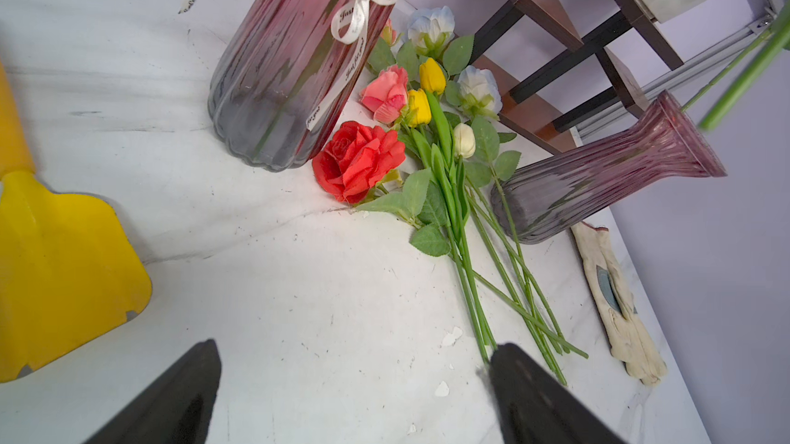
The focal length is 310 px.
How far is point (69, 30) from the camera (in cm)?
23.3
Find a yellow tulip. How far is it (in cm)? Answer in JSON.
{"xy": [433, 81], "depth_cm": 42.2}
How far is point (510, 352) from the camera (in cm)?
9.2
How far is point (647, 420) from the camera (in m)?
0.447
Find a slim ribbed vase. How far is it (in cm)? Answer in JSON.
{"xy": [556, 191], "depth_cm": 39.2}
